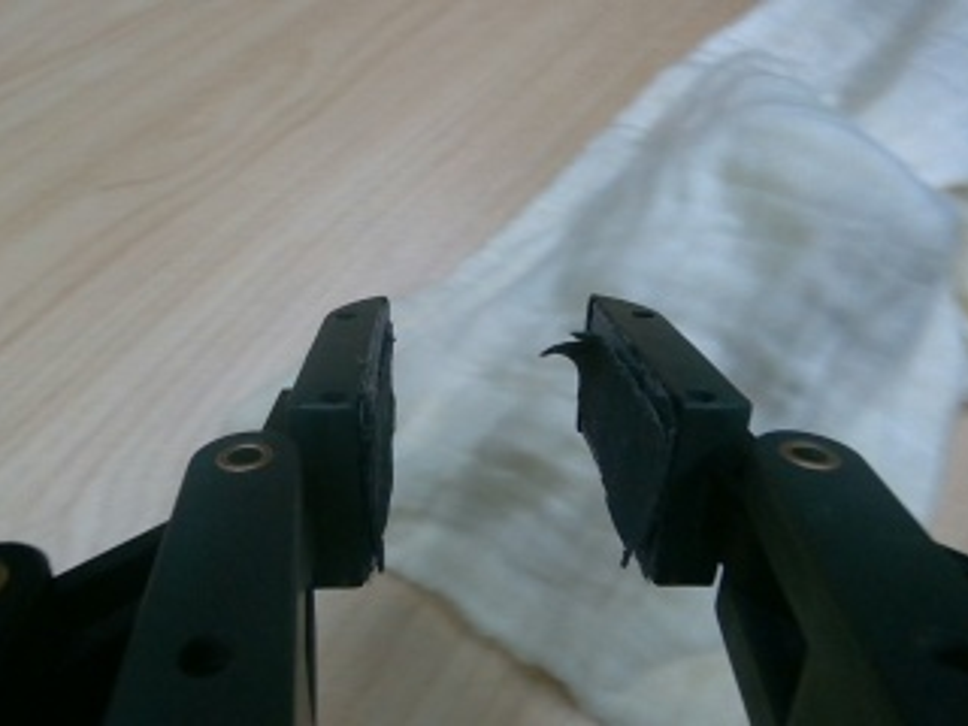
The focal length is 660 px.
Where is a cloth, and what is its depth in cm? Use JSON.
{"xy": [736, 304], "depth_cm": 16.7}
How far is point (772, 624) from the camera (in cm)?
6.8
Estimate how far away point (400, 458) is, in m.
0.15
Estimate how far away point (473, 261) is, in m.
0.17
